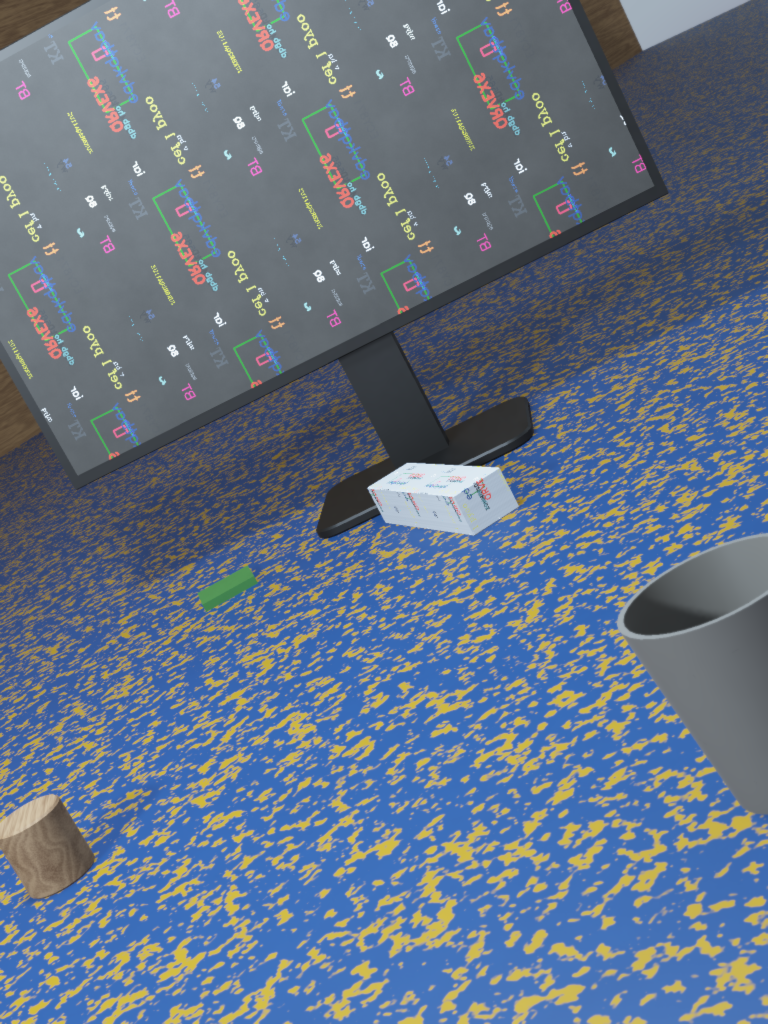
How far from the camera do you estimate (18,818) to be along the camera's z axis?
1.064 meters

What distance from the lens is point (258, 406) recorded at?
2530 millimetres

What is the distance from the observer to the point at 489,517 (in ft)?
4.379

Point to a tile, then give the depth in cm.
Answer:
[227,588], 153.6 cm

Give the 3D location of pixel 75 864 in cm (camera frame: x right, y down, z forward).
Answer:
(-19.0, 21.8, 105.5)

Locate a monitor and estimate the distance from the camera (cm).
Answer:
(287, 207), 155.1 cm

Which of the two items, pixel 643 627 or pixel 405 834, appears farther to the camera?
pixel 405 834

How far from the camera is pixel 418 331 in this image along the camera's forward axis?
8.010 feet

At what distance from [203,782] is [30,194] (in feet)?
2.225

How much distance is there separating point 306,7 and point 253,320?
28.3 centimetres

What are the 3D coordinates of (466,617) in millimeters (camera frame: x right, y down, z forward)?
(56, 71, 1158)

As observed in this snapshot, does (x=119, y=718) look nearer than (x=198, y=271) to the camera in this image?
Yes

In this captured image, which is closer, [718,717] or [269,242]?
[718,717]

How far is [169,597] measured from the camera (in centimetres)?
165.3

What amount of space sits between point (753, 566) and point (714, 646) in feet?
0.256

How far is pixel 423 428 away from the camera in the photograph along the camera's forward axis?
161.1 centimetres

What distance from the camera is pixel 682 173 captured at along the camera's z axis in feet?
8.560

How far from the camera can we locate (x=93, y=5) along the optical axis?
4.956ft

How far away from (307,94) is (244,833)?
0.770 meters
